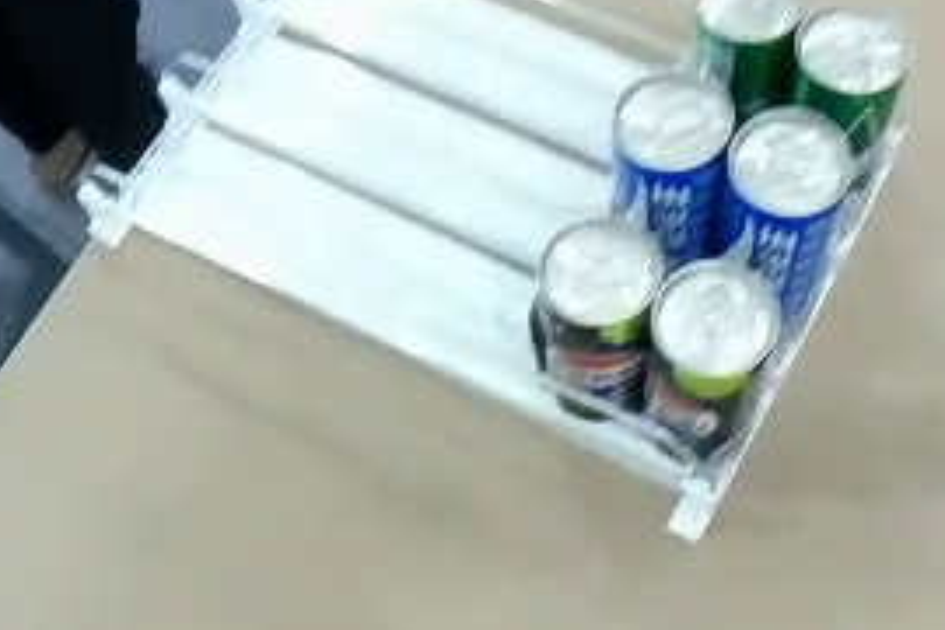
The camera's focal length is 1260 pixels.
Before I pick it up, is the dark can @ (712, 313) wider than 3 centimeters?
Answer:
Yes
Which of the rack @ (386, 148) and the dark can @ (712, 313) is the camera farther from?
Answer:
The rack
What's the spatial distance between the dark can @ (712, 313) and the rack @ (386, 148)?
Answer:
10.2 inches
